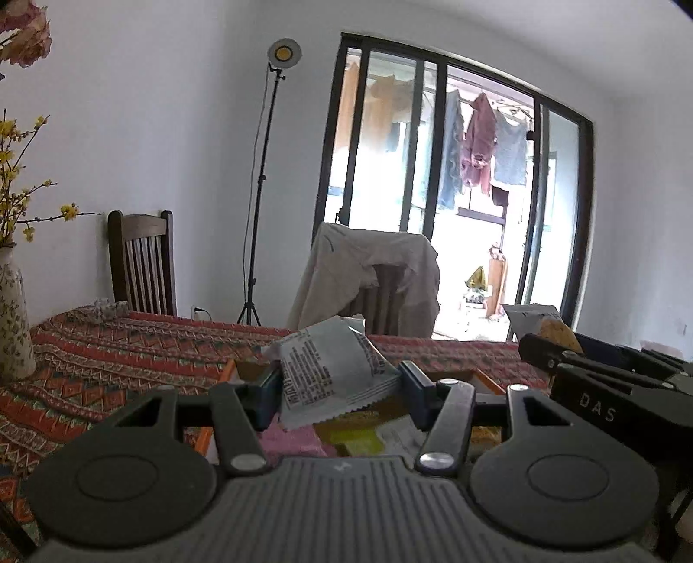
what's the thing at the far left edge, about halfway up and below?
a vase with yellow flowers
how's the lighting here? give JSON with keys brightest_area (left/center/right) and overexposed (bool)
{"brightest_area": "right", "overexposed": true}
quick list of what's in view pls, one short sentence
Black gripper arms, a box of packets, a patterned tablecloth, two chairs, a light on a stand, a vase of flowers and laundry behind sliding glass doors.
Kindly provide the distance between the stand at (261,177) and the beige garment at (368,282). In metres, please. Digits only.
0.88
